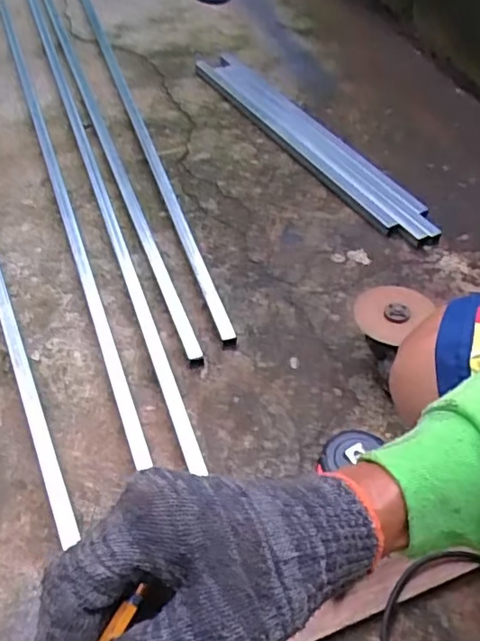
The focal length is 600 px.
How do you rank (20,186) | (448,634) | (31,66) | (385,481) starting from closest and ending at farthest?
(385,481) < (448,634) < (20,186) < (31,66)

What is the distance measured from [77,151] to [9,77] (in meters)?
0.32

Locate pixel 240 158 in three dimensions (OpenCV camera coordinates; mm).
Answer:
(0, -280, 1078)

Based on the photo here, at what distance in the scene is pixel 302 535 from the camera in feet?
0.77

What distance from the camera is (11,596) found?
1.862 ft

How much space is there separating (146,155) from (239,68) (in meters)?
0.30

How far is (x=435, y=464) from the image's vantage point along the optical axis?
26.5cm

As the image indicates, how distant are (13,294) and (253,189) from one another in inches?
16.76

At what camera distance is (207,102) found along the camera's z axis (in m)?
1.19

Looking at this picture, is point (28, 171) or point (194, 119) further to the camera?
point (194, 119)

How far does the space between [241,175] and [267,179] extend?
44 millimetres

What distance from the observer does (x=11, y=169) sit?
3.392 feet

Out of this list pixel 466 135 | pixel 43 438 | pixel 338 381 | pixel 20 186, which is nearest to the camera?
pixel 43 438

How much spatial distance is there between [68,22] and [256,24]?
42.7 cm

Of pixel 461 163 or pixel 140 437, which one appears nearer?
pixel 140 437

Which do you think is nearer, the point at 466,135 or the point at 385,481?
the point at 385,481

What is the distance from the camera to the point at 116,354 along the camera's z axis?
0.76m

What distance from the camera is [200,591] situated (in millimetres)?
215

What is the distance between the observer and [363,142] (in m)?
1.08

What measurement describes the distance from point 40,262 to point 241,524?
74.7 centimetres

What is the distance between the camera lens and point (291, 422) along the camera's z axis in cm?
71.6

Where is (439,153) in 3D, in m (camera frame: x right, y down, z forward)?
(0.337, -0.279, 1.070)

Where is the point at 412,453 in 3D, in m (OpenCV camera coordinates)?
(0.077, 0.060, 0.268)
